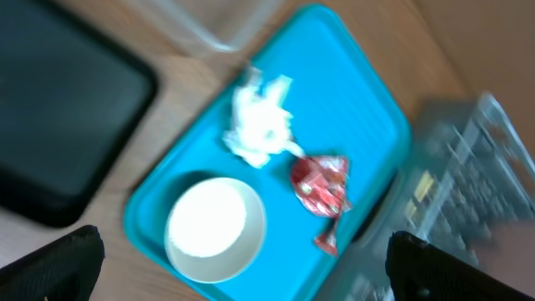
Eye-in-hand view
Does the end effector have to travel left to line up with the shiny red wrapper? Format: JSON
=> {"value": false}
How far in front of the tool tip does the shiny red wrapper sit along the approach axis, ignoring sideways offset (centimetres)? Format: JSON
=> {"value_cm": 29.5}
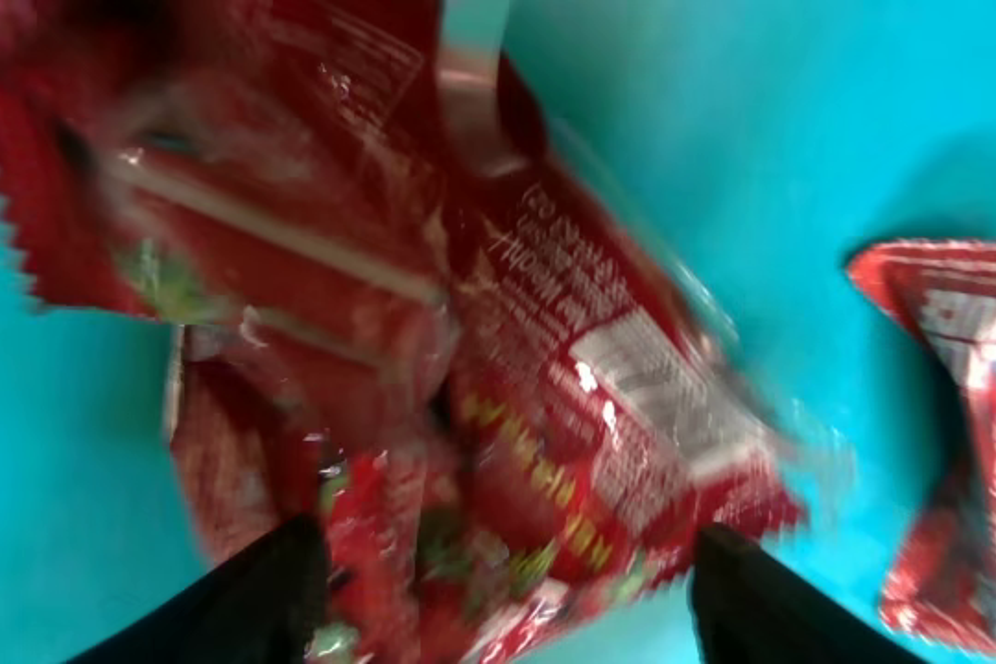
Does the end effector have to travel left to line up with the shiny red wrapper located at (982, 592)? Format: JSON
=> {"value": false}
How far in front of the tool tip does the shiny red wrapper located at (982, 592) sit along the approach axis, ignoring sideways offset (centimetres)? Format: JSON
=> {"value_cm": 0.6}
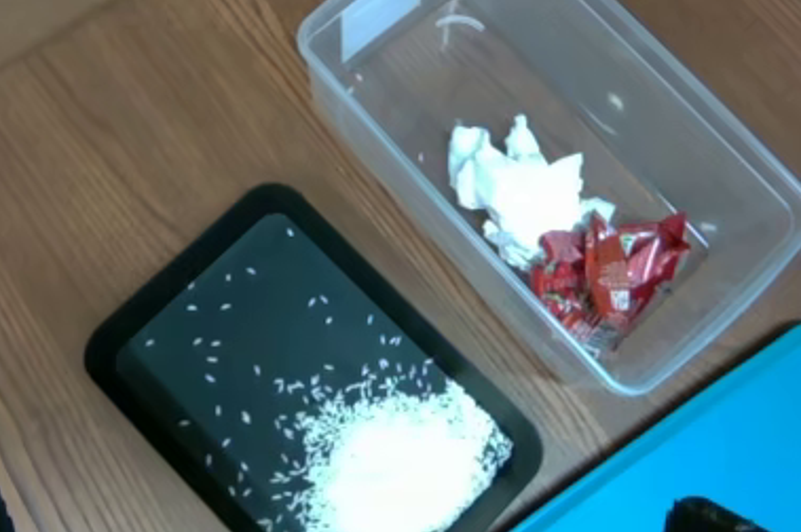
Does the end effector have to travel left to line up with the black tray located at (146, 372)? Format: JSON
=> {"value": true}
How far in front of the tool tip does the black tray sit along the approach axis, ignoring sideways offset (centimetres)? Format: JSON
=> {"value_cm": 33.6}
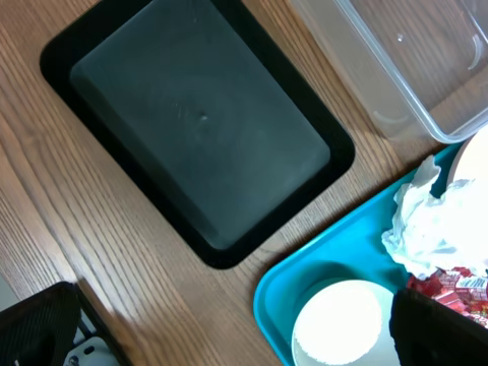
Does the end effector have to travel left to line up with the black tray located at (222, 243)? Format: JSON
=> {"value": true}
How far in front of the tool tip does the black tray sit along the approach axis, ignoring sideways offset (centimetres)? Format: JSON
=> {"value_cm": 21.9}
